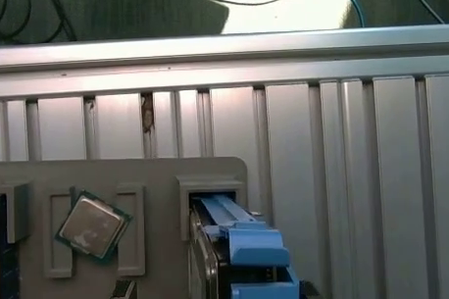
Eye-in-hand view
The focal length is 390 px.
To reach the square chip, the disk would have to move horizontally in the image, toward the left.
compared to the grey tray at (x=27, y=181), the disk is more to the right in this shot.
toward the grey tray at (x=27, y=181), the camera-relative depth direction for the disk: farther
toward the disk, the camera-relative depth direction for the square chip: closer
